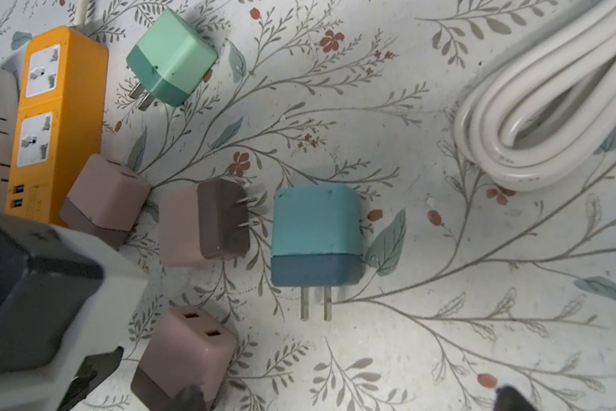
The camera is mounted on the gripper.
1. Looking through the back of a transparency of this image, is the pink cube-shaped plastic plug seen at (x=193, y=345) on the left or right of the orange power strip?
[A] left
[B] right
A
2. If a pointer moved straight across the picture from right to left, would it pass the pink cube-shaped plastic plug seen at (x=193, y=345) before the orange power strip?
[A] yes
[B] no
A
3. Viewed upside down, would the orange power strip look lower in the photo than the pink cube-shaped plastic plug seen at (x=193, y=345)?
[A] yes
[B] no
A
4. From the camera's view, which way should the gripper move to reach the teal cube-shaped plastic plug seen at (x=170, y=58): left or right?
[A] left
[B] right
A
